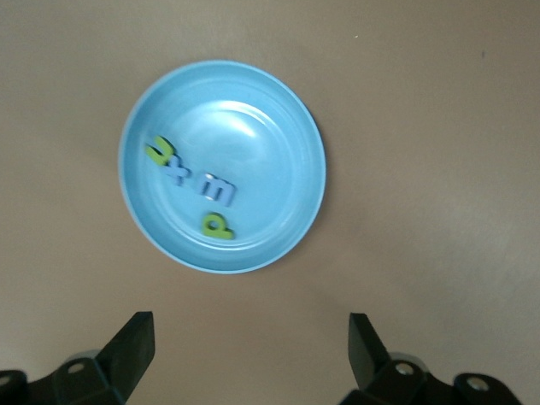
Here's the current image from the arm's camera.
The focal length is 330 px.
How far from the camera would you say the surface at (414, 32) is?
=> The camera's distance to the surface at (414, 32) comes out to 29.4 cm.
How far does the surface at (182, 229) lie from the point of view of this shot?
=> In this image, the depth of the surface at (182, 229) is roughly 34.6 cm.
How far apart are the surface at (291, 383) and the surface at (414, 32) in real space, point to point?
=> Going straight from the surface at (291, 383) to the surface at (414, 32) covers 37.7 cm.
